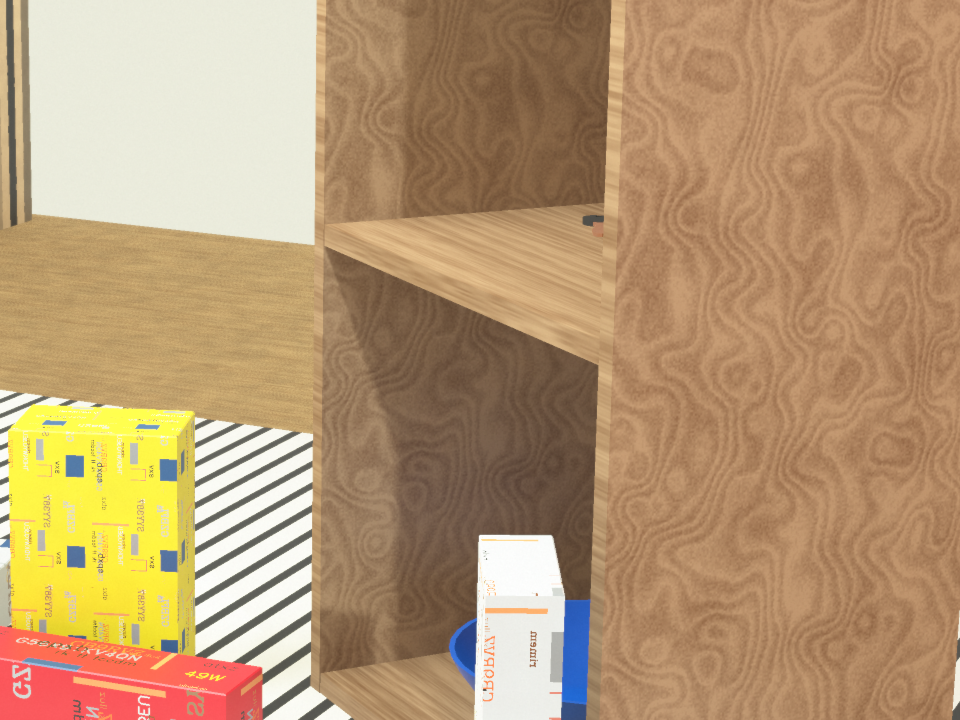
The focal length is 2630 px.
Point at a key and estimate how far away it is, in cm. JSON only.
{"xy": [595, 223], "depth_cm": 149.6}
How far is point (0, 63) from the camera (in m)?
6.234
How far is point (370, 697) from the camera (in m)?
1.517
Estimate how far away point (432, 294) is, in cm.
153.2
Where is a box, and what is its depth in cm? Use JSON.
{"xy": [104, 525], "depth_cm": 152.2}
